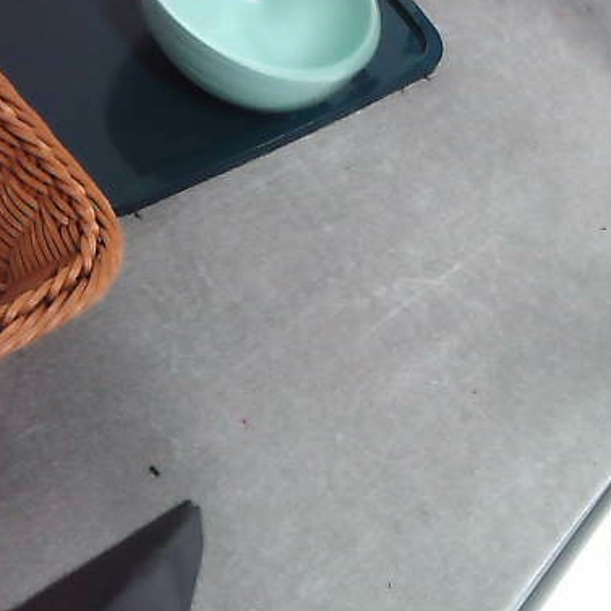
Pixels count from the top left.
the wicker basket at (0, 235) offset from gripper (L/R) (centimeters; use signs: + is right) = -16
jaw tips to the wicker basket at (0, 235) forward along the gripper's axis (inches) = 7
